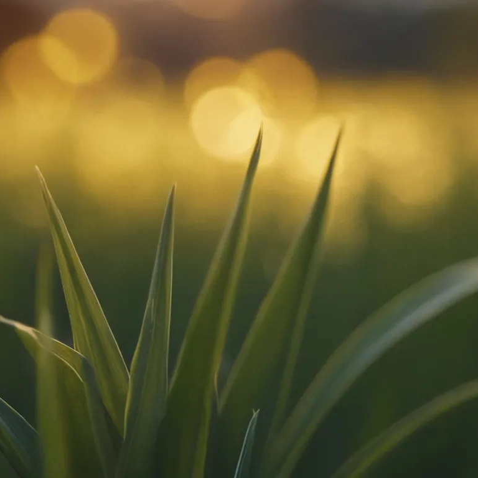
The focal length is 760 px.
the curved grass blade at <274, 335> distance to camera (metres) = 0.30
